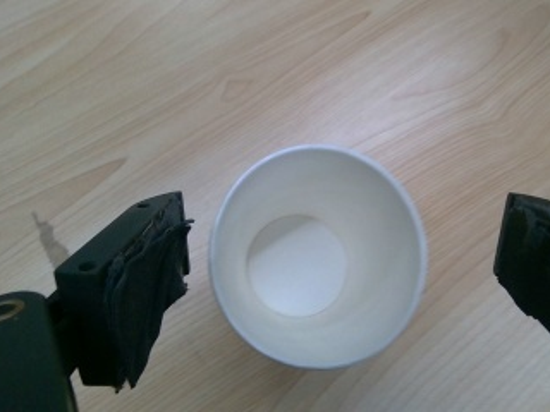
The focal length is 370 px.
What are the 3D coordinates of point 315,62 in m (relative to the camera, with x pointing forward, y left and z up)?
(0.228, -0.025, 0.088)

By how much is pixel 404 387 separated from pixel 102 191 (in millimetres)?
189

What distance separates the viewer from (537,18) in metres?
0.241

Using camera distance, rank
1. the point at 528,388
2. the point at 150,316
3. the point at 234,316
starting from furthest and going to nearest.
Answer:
the point at 528,388 → the point at 234,316 → the point at 150,316

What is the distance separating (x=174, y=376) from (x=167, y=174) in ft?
0.340

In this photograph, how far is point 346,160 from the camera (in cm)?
13.6

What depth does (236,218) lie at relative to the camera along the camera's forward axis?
0.477 feet

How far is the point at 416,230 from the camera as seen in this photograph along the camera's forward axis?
0.127 meters

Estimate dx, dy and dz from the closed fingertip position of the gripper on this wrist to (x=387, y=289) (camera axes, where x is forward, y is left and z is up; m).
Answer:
(0.028, -0.025, -0.025)

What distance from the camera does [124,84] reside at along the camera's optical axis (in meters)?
0.220

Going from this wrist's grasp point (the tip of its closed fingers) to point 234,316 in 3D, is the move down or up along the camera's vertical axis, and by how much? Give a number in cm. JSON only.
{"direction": "down", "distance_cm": 2.7}

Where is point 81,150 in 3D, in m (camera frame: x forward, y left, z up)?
(0.210, 0.104, 0.030)

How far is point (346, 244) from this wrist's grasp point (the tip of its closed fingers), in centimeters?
8.6

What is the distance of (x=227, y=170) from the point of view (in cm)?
21.0

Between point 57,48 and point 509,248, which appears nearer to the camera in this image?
point 509,248

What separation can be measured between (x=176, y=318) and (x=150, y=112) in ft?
0.375

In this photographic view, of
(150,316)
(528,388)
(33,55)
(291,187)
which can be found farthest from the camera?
(33,55)

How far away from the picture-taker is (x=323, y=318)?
178mm

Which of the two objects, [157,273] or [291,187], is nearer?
[157,273]

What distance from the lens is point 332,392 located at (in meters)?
0.185

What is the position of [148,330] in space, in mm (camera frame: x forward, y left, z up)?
(78, 26, -26)

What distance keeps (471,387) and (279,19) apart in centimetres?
23.9

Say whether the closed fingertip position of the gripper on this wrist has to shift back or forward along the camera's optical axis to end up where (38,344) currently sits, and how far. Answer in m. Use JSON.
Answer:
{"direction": "back", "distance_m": 0.056}

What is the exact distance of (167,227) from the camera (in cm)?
8.6

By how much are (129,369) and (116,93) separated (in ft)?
0.609

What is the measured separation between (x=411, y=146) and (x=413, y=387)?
0.133 meters
